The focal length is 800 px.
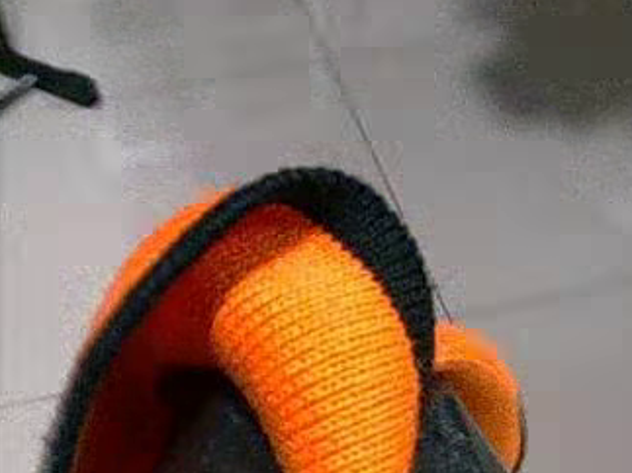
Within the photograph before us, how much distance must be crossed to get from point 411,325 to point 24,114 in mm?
1214

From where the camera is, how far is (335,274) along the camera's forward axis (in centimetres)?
6.6

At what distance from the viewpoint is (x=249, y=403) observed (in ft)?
0.22

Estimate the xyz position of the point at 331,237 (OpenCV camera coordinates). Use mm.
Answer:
(1, 0, 69)

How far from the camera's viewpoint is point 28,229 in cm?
102.7

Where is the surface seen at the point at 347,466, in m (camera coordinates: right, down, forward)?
(0.002, 0.018, 0.061)

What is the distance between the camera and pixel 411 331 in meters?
0.07

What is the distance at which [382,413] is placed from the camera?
6.2cm

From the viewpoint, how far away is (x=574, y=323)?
0.93m

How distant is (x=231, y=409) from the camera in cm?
6.8

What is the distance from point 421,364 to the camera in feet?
0.23

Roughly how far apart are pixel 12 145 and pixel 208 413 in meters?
1.16

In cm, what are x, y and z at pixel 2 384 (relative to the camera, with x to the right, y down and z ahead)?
(-36.3, 17.1, 87.7)

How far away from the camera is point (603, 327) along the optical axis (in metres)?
0.93

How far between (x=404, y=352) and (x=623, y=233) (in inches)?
40.34
